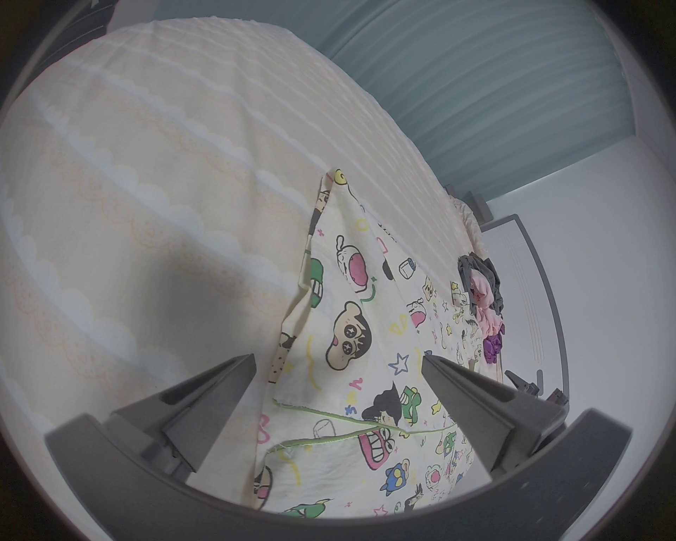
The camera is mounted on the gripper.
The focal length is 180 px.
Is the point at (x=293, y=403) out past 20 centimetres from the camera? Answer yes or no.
No.
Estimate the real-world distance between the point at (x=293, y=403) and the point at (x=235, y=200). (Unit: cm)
About 14.3 centimetres.
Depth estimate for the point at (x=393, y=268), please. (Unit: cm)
About 22.6 centimetres.
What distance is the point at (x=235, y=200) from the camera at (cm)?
About 11.7 centimetres.
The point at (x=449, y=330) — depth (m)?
About 0.301 metres.
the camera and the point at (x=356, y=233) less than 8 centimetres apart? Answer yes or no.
No.
